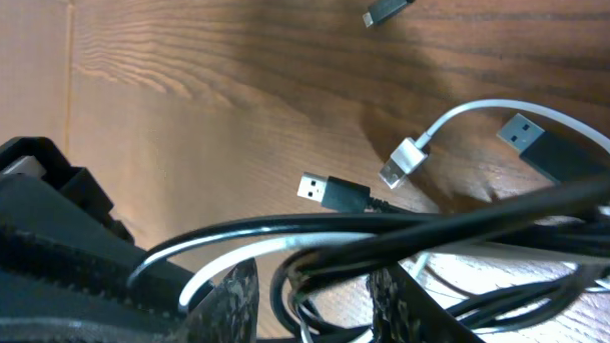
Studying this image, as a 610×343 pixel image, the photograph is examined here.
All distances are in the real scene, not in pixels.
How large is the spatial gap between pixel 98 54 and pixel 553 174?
625 millimetres

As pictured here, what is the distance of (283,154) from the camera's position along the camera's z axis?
0.23 m

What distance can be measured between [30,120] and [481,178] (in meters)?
0.81

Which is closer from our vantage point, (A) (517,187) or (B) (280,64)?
(A) (517,187)

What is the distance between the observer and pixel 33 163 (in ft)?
0.43

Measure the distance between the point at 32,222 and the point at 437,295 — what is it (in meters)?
0.17

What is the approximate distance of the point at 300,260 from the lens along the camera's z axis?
90 millimetres

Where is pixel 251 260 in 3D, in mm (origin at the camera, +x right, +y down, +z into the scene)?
(-15, 26, 95)

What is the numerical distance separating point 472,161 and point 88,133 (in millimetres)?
642

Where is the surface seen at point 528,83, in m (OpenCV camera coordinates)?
(0.092, -0.036, 0.131)

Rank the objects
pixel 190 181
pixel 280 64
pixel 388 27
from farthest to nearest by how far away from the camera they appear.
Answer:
1. pixel 190 181
2. pixel 280 64
3. pixel 388 27

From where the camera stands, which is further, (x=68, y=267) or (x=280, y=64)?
(x=280, y=64)

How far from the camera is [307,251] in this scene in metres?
0.09

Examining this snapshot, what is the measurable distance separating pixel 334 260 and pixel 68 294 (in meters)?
0.07

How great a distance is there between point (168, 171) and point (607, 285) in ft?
1.18

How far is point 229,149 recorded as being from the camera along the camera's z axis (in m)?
0.28

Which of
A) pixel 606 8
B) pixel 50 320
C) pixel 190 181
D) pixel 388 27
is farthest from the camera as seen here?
pixel 190 181

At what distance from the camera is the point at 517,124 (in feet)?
0.43

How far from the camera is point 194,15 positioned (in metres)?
0.31

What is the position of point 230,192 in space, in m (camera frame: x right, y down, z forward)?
(-0.064, 0.018, 0.281)

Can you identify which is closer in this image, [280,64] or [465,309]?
[465,309]

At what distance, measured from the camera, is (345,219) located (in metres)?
0.09

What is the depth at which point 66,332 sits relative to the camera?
0.09m
